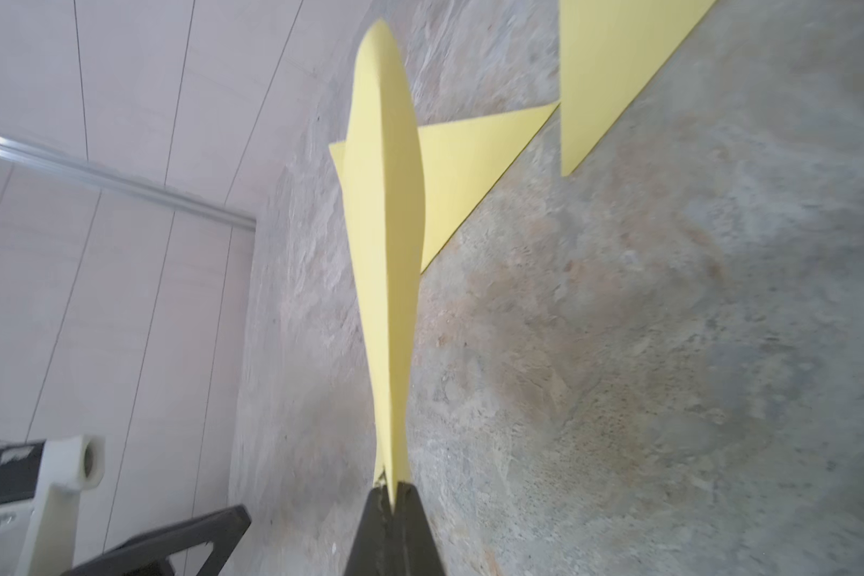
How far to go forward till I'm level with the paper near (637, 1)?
approx. 0.137 m
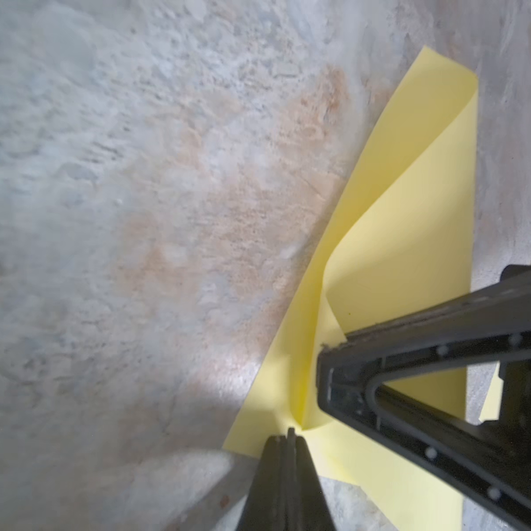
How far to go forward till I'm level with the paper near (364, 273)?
approx. 0.027 m
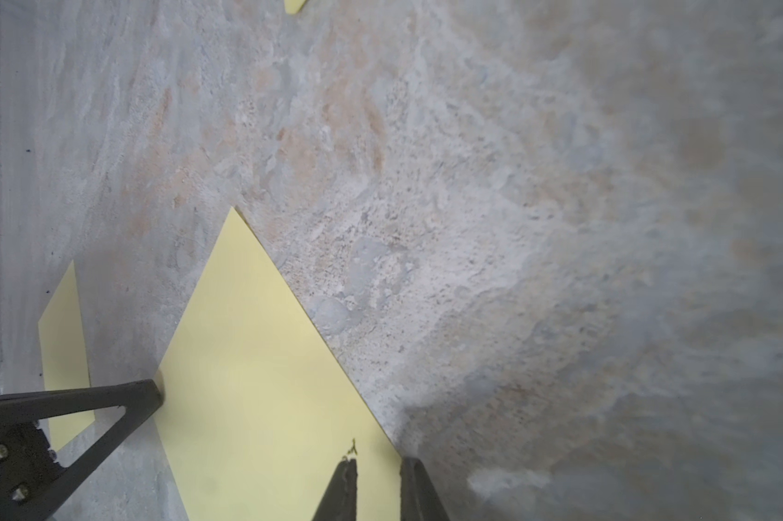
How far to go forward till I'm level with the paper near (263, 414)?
approx. 0.043 m
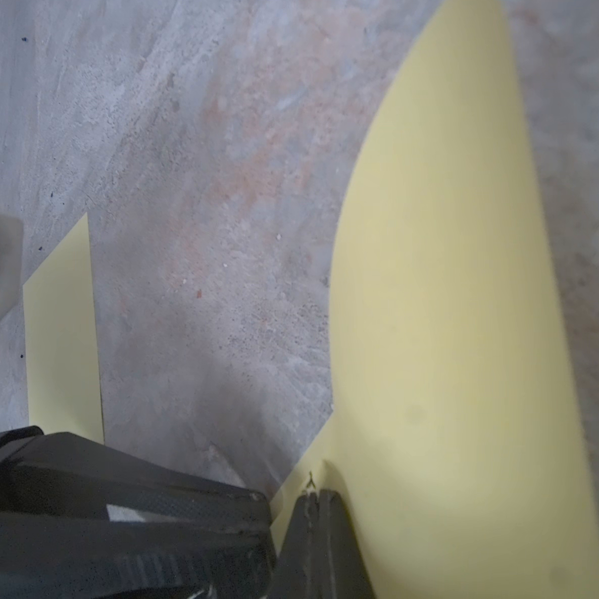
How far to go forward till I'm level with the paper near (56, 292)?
approx. 0.164 m
